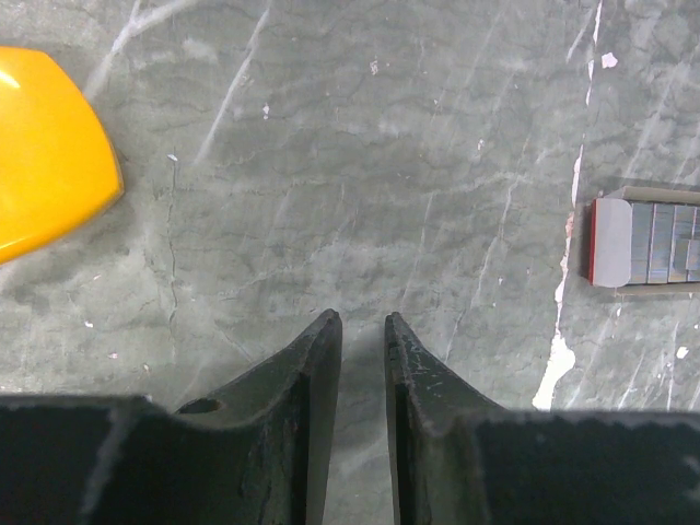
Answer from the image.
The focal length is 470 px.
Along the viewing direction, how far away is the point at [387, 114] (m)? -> 0.154 metres
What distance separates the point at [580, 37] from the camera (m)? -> 0.179 metres
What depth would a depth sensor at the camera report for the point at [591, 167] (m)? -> 0.187 metres
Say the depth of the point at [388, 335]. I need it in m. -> 0.123 metres
